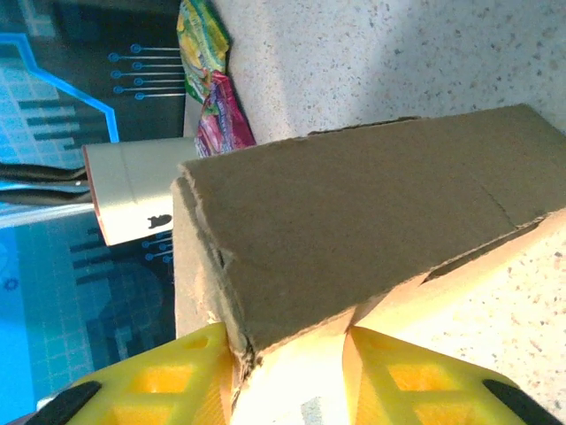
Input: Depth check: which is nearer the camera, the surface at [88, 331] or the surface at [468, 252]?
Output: The surface at [468, 252].
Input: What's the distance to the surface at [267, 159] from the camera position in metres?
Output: 0.098 metres.
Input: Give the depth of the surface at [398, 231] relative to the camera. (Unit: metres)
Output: 0.093 metres.
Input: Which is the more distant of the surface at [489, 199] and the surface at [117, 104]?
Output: The surface at [117, 104].
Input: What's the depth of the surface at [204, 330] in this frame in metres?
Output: 0.087 metres.
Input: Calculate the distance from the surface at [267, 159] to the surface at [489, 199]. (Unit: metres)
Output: 0.072 metres.
